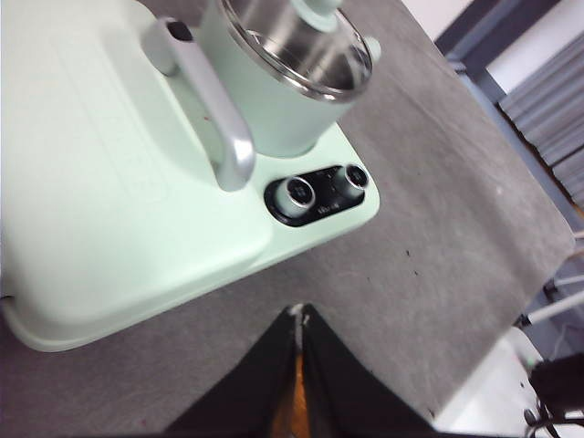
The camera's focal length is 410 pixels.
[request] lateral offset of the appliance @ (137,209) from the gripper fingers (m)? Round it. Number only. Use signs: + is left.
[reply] +0.10
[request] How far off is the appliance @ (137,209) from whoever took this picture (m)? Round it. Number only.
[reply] 0.26
